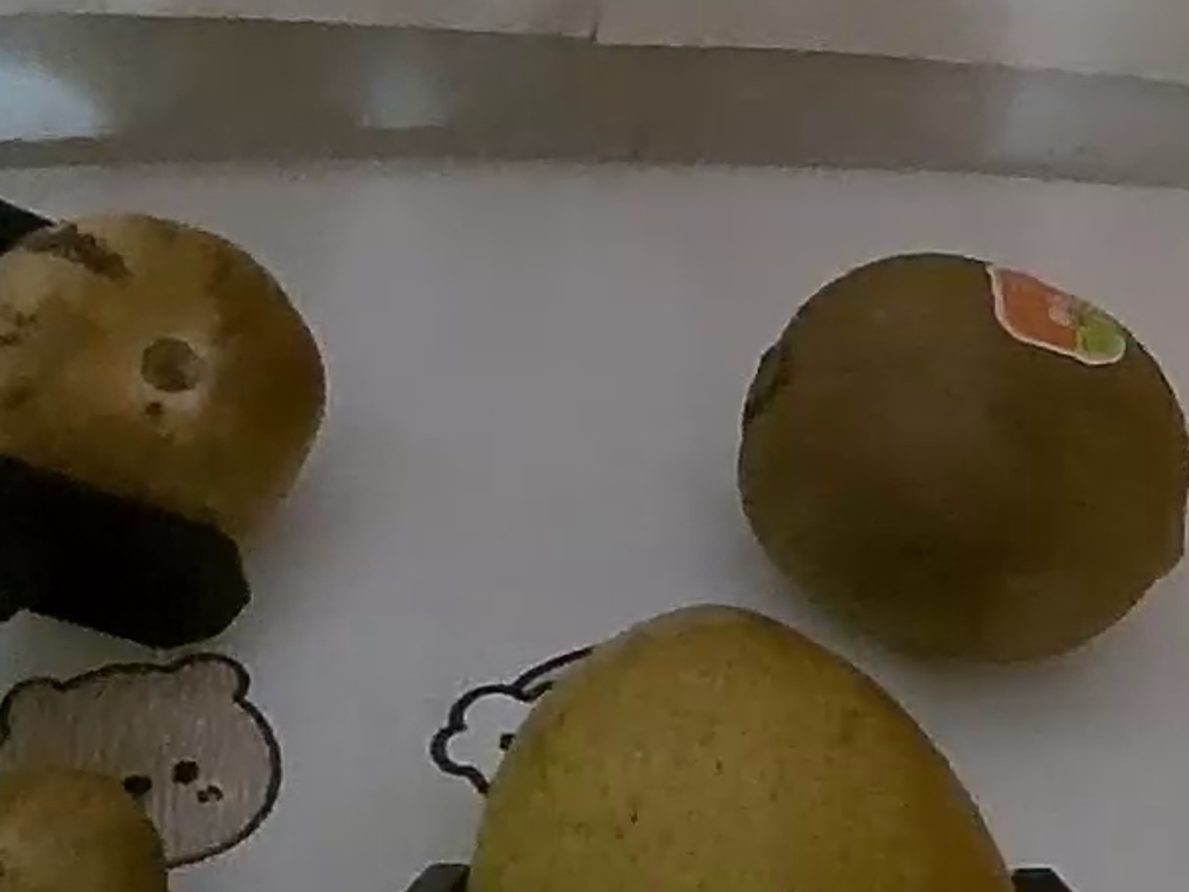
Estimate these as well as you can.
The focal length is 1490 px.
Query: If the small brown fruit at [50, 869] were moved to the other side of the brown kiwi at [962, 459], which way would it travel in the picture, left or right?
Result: right
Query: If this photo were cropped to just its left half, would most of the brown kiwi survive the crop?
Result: no
